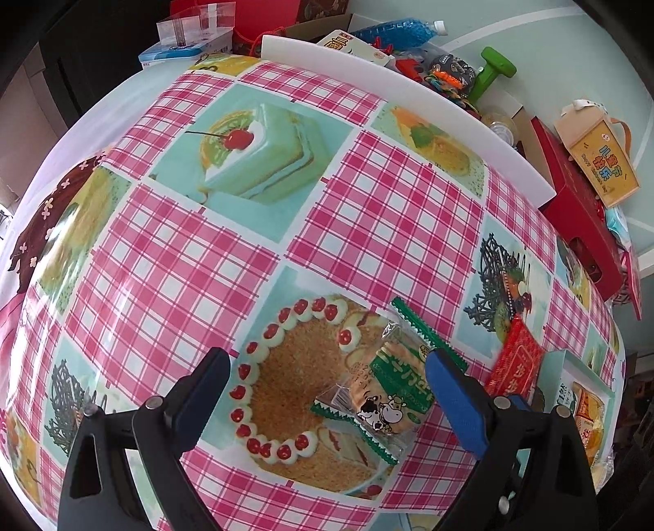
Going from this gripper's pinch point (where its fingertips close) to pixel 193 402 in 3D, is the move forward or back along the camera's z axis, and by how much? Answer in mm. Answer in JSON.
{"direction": "back", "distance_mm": 57}

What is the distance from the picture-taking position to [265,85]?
0.542 ft

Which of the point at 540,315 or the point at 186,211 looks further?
the point at 540,315

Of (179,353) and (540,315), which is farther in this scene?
(540,315)

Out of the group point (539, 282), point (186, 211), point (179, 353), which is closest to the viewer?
point (179, 353)

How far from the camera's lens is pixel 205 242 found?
0.449 ft

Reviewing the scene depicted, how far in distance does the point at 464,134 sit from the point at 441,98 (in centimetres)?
4.6

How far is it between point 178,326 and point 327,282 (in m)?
0.09

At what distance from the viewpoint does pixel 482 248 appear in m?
0.17

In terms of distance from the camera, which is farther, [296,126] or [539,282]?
[539,282]

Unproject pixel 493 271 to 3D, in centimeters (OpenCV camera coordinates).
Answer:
(13.7, -0.8, 17.3)

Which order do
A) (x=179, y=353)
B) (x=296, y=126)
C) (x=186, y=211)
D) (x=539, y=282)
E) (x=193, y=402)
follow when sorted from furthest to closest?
(x=539, y=282)
(x=296, y=126)
(x=186, y=211)
(x=179, y=353)
(x=193, y=402)

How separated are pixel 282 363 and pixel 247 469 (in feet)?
0.22

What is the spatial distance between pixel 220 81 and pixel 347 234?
0.619ft

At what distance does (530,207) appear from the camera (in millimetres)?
203

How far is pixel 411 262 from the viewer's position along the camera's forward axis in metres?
0.16

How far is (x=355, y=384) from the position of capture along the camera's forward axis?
116 millimetres

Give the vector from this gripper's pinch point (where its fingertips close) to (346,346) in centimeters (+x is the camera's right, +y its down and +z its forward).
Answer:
(1.2, 0.2, 0.8)

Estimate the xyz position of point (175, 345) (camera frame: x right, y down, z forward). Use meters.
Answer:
(-0.084, 0.036, 0.118)

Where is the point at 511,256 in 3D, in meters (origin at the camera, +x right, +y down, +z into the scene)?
(0.166, -0.022, 0.180)

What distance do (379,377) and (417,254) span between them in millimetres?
87

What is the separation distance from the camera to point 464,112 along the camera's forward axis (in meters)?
0.19

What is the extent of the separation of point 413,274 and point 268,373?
10.9 centimetres

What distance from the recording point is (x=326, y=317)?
14.1 centimetres

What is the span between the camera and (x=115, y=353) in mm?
108

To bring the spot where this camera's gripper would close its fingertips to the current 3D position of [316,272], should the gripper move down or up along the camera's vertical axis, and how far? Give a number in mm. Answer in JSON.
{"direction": "up", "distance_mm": 40}

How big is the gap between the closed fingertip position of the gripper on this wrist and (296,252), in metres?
0.06
